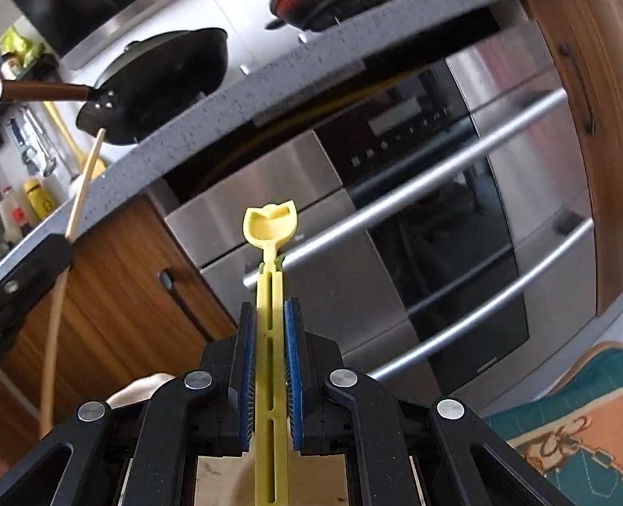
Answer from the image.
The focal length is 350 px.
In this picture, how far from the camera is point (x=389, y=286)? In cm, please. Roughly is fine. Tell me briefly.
The camera is separated from point (x=389, y=286) by 45 centimetres.

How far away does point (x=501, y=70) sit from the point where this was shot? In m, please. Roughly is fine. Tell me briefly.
The depth of point (x=501, y=70) is 0.37 metres.

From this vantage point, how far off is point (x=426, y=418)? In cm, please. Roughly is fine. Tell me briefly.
Point (x=426, y=418) appears at a camera distance of 8 centimetres.

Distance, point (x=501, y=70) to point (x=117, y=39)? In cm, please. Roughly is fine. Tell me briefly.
Measured in 3D, the distance from point (x=501, y=70) to point (x=117, y=39) is 94 centimetres.

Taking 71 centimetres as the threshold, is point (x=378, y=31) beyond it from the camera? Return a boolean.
false

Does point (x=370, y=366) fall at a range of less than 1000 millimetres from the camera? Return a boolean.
true

